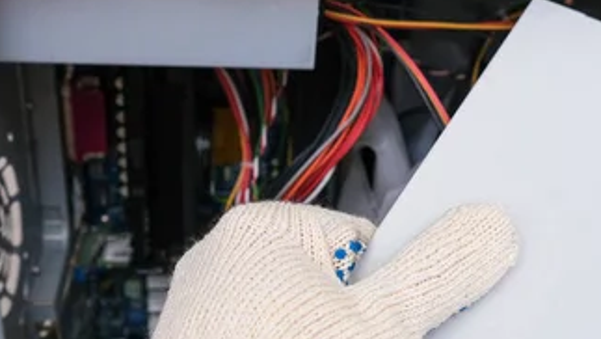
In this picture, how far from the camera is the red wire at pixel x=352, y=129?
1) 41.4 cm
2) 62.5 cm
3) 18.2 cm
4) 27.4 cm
2) 62.5 cm
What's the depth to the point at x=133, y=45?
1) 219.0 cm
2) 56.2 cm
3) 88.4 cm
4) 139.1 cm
2) 56.2 cm
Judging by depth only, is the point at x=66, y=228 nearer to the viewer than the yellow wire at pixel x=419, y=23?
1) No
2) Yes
1) No
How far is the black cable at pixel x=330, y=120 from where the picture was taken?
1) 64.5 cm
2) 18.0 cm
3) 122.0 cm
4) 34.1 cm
1) 64.5 cm
